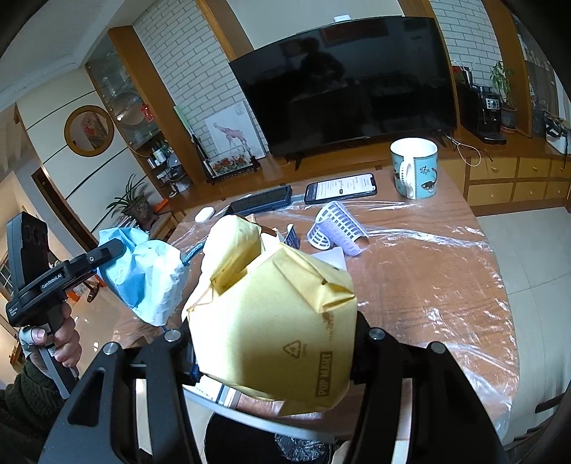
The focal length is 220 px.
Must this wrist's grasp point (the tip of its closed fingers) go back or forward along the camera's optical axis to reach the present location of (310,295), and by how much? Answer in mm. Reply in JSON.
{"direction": "back", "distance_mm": 53}

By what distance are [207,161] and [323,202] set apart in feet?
4.86

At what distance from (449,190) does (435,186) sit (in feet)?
0.12

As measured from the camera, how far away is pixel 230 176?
1651 mm

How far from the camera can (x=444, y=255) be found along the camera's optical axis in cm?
22.5

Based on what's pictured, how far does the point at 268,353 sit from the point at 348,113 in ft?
4.32

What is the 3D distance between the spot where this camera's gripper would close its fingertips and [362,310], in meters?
0.15

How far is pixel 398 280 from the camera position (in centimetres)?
23.6

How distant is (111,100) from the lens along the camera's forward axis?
133.8 centimetres

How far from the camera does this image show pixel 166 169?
189.7cm

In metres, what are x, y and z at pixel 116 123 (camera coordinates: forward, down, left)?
(1.505, -1.144, 1.543)

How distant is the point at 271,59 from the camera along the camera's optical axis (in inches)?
36.02

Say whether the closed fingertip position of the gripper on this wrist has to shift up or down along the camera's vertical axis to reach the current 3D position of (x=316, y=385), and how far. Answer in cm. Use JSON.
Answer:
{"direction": "down", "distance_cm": 1.9}

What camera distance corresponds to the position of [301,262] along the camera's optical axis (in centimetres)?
8.2

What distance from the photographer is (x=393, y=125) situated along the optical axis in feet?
3.33

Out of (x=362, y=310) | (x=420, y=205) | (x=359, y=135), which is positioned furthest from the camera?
(x=359, y=135)

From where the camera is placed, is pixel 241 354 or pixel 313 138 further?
pixel 313 138

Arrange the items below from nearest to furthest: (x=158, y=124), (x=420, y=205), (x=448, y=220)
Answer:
(x=448, y=220), (x=420, y=205), (x=158, y=124)

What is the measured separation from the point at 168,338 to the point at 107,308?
294.3cm

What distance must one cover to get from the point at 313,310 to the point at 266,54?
1335mm

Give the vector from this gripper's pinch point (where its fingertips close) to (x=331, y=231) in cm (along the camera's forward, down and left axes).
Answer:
(14.3, -4.7, -7.2)

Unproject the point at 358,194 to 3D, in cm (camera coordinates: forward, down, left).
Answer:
(37.6, -8.4, -15.4)

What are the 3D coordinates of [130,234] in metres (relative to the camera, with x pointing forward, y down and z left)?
(0.211, -0.007, 0.164)

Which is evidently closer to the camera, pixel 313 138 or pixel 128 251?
pixel 128 251

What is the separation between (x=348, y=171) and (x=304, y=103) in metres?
0.47

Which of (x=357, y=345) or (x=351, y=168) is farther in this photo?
(x=351, y=168)

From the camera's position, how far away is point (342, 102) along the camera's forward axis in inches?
40.01
